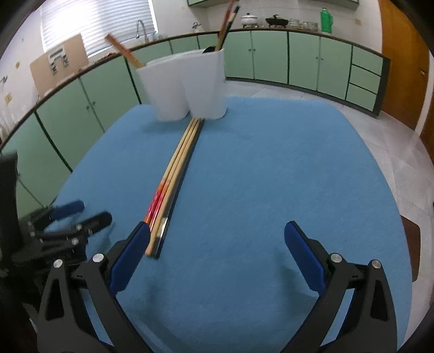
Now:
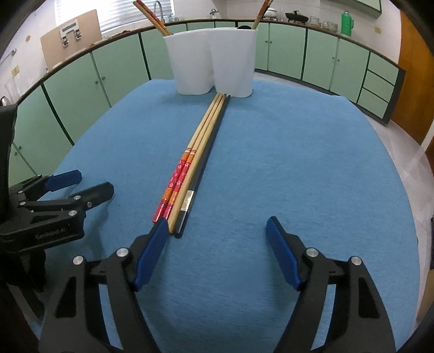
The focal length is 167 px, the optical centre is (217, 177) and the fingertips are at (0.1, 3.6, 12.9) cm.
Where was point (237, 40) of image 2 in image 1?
[203, 65]
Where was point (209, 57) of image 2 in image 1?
[181, 84]
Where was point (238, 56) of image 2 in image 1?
[206, 80]
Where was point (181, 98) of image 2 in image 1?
[160, 126]
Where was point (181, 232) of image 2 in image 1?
[158, 254]
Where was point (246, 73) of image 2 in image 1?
[217, 95]
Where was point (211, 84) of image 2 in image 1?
[187, 109]
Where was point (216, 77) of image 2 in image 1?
[190, 102]
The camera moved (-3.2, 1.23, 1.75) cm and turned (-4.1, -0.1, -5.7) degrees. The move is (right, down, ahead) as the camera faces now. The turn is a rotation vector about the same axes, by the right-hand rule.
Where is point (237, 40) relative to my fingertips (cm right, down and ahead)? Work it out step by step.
Same point in image 1: (203, 65)
Lens distortion: too large to triangulate
Depth ≈ 17.7 cm
Right of the camera ≈ 2.8 cm
Down from the camera ≈ -19.5 cm
Offset = (right, down, depth) - fingertips = (2.8, -19.5, 17.7) - (0.1, 3.6, 12.9) = (2.7, -23.1, 4.8) cm
Between the fingers? no
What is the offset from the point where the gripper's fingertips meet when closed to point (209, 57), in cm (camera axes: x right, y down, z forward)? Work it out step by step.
Same point in image 1: (181, 84)
Lens distortion: too large to triangulate
Depth ≈ 21.8 cm
Right of the camera ≈ -1.4 cm
Down from the camera ≈ -19.4 cm
Offset = (right, down, depth) - fingertips = (-1.4, -19.4, 21.8) - (0.1, 3.6, 12.9) = (-1.5, -23.0, 8.9) cm
Between the fingers? no
